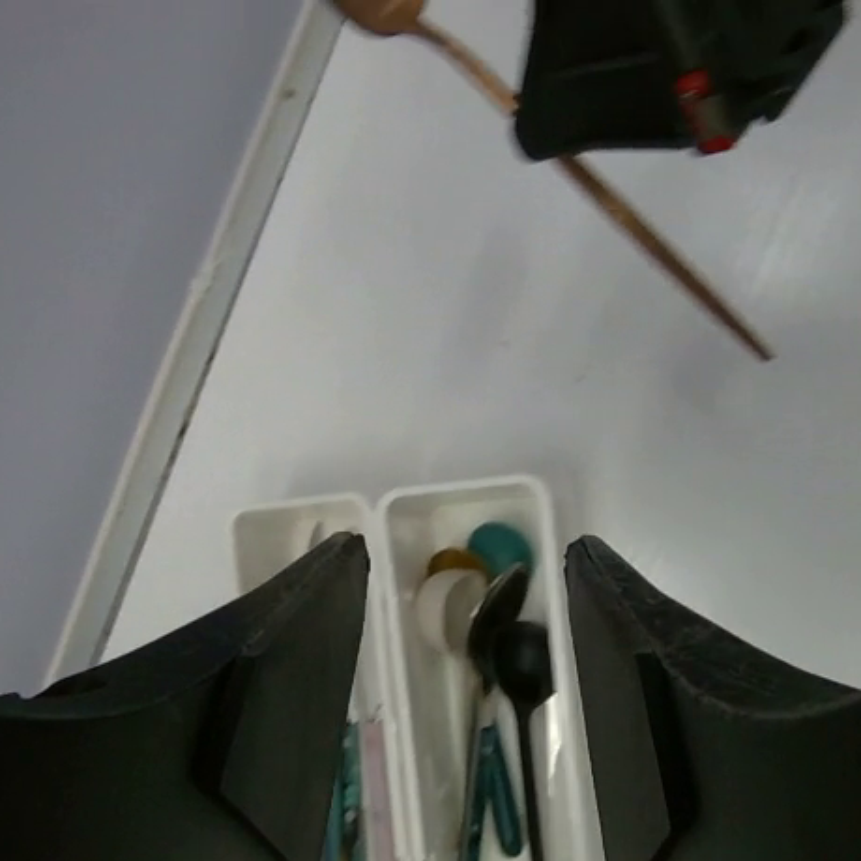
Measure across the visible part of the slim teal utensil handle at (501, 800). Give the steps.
Real size ≈ 7.8 cm
Edges: (483, 729), (516, 856)
Size in pixels = √((516 − 483)² + (856 − 729)²) = 131 px
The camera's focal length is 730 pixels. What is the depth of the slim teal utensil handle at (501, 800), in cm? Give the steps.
Distance = focal length × real size / size in pixels = 730 × 7.8 / 131 = 43.5 cm
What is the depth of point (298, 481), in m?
0.486
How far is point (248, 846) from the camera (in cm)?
8.1
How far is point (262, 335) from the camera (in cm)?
49.6
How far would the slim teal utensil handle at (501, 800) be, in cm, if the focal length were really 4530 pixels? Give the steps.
Distance = focal length × real size / size in pixels = 4530 × 7.8 / 131 = 269.7 cm
